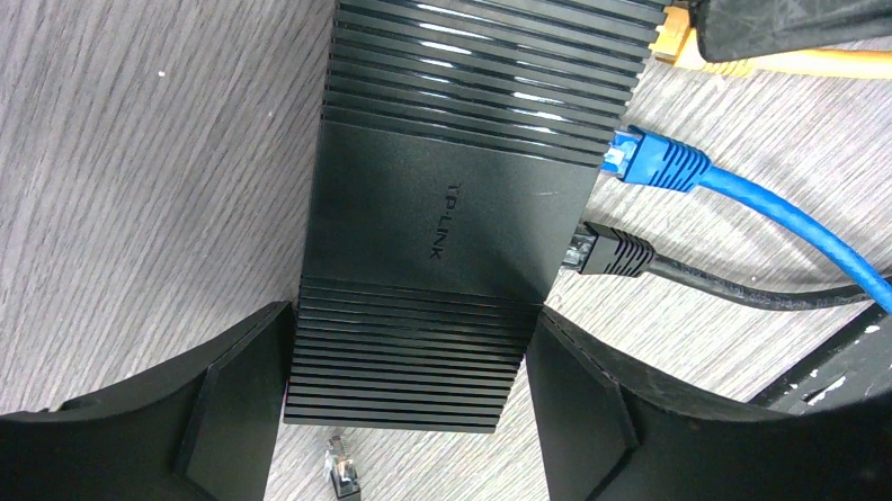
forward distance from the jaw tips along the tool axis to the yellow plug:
2.7 cm
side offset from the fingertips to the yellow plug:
Right 10.4 cm
